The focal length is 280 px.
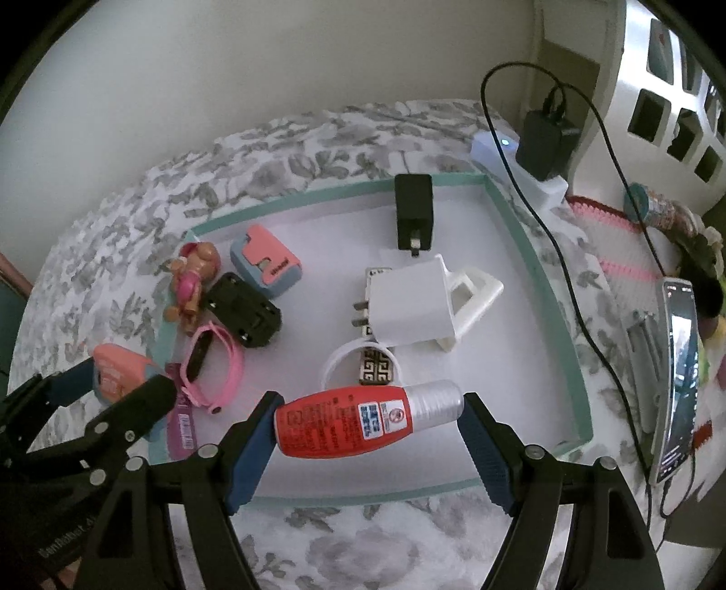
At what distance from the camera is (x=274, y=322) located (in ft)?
0.566

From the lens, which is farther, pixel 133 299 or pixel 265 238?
pixel 133 299

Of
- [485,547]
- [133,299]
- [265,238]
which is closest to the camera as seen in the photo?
[485,547]

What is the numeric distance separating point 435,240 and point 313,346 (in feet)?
0.413

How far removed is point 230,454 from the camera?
7.1 cm

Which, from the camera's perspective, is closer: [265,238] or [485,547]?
[485,547]

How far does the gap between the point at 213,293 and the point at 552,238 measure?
11.05 inches

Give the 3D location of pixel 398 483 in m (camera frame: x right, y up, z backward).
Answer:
(0.018, -0.097, -0.145)

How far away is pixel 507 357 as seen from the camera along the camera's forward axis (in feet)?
0.556

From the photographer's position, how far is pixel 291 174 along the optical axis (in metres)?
0.280

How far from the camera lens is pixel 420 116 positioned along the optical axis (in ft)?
1.059

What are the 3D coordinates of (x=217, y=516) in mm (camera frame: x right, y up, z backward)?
(-37, -48, -48)

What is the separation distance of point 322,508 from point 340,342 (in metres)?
0.111

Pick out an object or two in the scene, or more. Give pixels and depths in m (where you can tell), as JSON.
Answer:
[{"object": "white power strip", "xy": [512, 163], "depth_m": 0.223}, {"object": "white plug", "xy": [412, 304], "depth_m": 0.138}, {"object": "red glue bottle", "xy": [354, 423], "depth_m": 0.096}, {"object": "phone", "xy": [678, 372]}, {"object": "black charger", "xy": [412, 209], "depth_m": 0.185}, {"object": "pink band", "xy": [213, 362]}]

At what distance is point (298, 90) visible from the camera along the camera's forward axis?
0.358m

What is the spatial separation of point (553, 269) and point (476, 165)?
148mm

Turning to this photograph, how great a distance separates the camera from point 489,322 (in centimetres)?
18.1

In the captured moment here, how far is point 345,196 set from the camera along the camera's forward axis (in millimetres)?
226
